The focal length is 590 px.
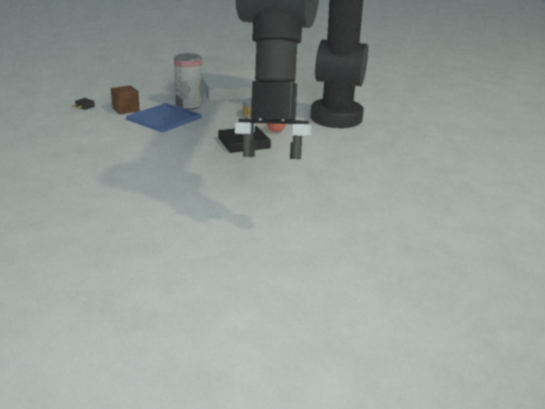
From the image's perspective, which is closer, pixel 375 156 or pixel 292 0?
pixel 292 0

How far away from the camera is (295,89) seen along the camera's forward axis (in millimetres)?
858

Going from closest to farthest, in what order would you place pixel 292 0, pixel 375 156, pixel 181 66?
pixel 292 0
pixel 375 156
pixel 181 66

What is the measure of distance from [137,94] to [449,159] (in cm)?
71.1

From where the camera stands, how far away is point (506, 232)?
96.4cm

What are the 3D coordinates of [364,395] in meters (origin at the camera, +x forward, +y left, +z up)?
(0.639, -0.098, -0.205)

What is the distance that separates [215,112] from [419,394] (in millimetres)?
918

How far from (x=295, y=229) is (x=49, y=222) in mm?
392

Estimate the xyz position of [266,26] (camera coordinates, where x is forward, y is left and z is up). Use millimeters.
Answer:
(827, 9, 249)

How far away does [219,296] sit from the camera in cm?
77.8

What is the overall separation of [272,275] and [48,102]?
883mm

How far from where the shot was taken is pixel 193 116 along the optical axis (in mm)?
1349

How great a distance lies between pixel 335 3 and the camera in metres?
1.226

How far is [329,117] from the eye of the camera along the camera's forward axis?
133.2 centimetres

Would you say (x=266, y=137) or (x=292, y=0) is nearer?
(x=292, y=0)

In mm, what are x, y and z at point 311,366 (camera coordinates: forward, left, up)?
(673, -44, -184)

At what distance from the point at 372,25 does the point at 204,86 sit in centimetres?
108.7

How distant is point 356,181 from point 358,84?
30.7 centimetres

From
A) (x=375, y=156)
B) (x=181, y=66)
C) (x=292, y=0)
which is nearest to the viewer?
(x=292, y=0)

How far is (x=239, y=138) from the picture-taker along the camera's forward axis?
3.986 ft

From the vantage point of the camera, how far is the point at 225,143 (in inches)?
47.90

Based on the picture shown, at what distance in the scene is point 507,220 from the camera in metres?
1.000
